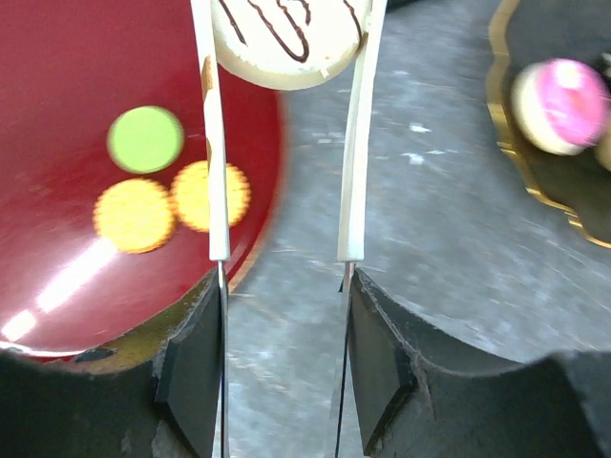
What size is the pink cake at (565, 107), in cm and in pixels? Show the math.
Actual span: about 6.7 cm
Opposite edges: (513, 107), (609, 107)
Apparent span = 609 - 513 = 96 px
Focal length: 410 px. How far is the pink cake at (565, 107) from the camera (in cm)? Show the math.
Depth = focal length * actual span / apparent span = 410 * 6.7 / 96 = 28.6 cm
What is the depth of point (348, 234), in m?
0.128
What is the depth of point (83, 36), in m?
0.286
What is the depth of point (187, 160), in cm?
28.5
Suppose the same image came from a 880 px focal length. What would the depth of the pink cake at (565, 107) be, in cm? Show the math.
Depth = focal length * actual span / apparent span = 880 * 6.7 / 96 = 61.4 cm
